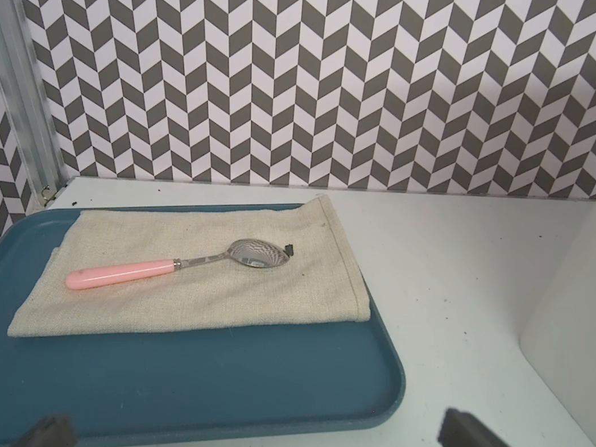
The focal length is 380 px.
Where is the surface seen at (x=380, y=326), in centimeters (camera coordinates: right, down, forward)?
(5.7, 6.9, 29.6)

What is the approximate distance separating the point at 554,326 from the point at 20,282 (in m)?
0.398

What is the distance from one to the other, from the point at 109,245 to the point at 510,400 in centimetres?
32.3

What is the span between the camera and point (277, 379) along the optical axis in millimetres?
257

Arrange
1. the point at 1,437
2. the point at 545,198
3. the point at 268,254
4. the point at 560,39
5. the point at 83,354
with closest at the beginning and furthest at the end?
the point at 1,437 < the point at 83,354 < the point at 268,254 < the point at 560,39 < the point at 545,198

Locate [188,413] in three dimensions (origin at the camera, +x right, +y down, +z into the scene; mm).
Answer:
(-68, 108, 230)

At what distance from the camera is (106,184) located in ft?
1.466

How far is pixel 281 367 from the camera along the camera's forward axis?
26.5 cm

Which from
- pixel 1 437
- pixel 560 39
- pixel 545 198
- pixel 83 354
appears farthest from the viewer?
pixel 545 198

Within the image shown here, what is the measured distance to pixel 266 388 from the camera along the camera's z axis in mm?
251

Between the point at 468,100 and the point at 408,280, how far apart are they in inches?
9.59

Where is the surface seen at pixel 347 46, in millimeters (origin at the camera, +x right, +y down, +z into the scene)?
(54, -187, 437)

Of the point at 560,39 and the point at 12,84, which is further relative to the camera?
the point at 560,39

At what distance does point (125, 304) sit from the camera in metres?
0.276

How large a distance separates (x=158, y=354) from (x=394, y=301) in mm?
191

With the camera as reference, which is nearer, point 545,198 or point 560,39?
point 560,39

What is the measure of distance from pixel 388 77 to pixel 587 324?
0.301 metres

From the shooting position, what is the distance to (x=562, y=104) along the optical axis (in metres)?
0.498

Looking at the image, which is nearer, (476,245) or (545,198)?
(476,245)

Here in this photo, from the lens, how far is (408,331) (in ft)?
1.019

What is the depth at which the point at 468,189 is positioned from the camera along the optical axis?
54.9 cm

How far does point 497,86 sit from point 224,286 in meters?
0.390

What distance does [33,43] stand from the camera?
0.389 m
